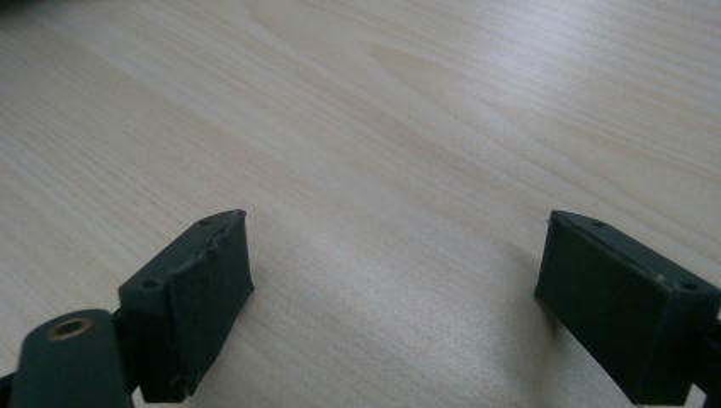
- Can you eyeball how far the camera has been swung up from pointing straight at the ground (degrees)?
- 28 degrees.
